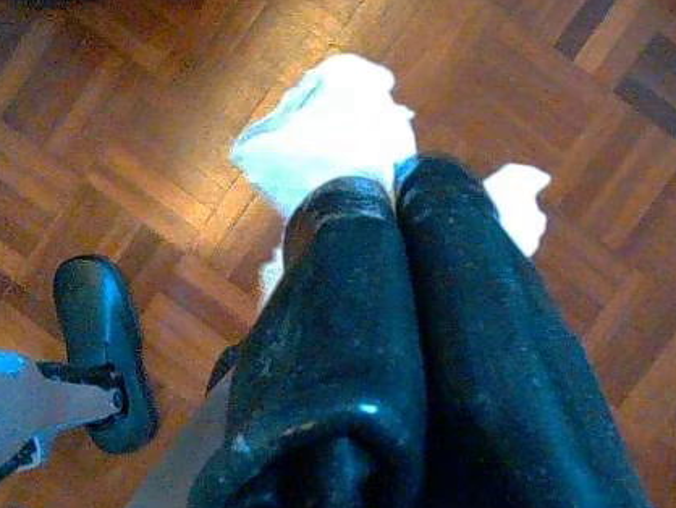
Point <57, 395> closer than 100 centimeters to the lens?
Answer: Yes
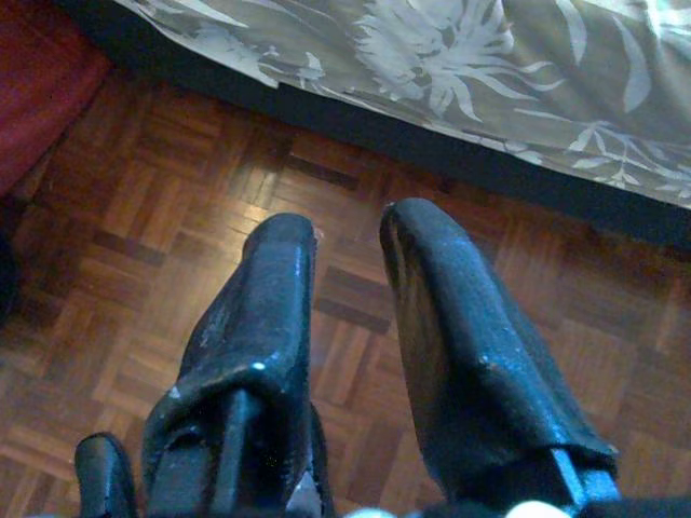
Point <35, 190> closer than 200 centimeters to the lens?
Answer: Yes
